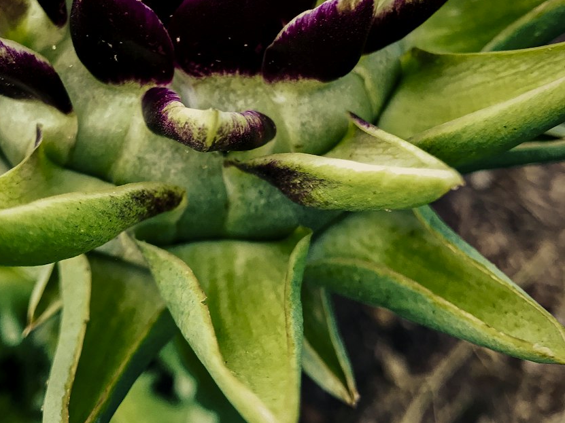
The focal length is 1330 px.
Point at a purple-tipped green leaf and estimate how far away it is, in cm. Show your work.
Location: (358, 174)
Edge pixels: (228, 163), (460, 176)
Apparent size = √((460 - 228)² + (176 - 163)²) = 232 px
Real size ≈ 4.1 cm
Depth = focal length · real size / apparent size = 1330 · 4.1 / 232 = 23.5 cm
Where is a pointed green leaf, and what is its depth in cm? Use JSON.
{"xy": [98, 352], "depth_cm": 26.1}
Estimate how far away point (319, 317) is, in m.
0.302
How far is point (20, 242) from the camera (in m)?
0.224
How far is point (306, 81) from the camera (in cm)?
25.8
